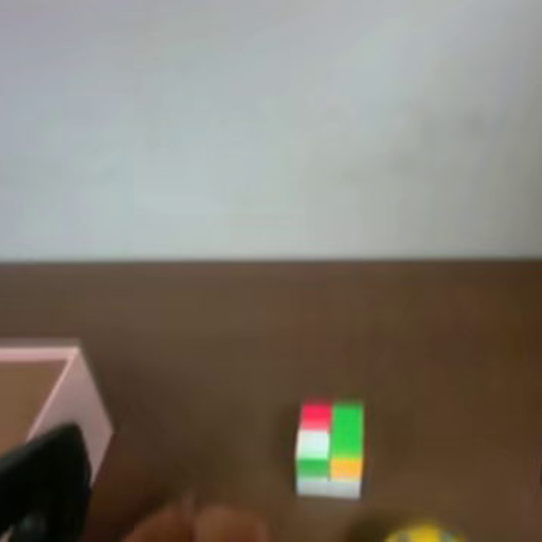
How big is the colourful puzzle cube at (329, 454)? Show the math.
Real size: about 7.0 cm
Endpoints: (329, 402), (329, 496)
Size in pixels = 496 - 402 = 94 px
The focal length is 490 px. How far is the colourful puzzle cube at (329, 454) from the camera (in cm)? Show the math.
Distance = focal length * real size / size in pixels = 490 * 7.0 / 94 = 36.5 cm
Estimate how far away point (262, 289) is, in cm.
59.8
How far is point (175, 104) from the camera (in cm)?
55.4
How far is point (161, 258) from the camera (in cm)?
66.0
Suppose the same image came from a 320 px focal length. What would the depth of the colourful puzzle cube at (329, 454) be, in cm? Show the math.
Distance = focal length * real size / size in pixels = 320 * 7.0 / 94 = 23.8 cm
